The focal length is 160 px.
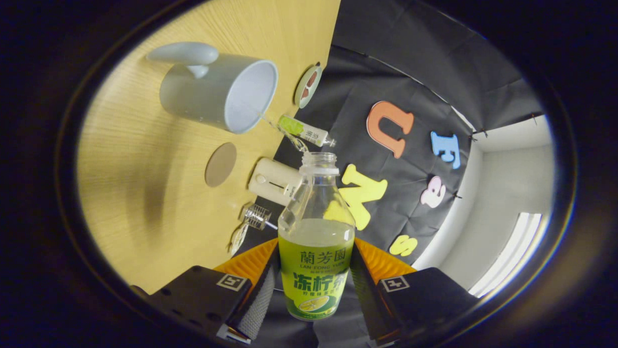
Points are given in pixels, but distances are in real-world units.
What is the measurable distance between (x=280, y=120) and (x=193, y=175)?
35.0 cm

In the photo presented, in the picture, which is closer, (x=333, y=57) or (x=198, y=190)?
(x=198, y=190)

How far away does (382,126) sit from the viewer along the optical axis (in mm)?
767

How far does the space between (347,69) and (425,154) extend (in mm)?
753

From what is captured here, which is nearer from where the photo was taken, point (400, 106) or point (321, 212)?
point (321, 212)

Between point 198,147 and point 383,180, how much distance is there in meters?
0.85

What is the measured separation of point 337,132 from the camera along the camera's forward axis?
763 millimetres

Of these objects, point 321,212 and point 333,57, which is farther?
point 333,57

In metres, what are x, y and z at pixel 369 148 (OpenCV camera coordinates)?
(0.309, -0.153, 0.787)

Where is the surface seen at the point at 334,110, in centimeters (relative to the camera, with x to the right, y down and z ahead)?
(12.3, -36.2, 73.7)

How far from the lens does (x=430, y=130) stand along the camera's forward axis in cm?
78.5

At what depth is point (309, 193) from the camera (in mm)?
114

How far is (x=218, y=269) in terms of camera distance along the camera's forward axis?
7.4 cm

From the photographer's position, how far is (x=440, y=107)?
73.0 cm

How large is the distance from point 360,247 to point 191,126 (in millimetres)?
255

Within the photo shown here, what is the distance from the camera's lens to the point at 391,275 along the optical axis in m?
0.07

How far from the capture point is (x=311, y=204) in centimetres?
11.0

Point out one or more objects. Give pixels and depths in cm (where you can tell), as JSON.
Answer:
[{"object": "grey cup", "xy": [217, 92]}, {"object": "wooden table", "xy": [143, 192]}, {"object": "black cloth wall", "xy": [393, 66], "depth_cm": 66.0}]
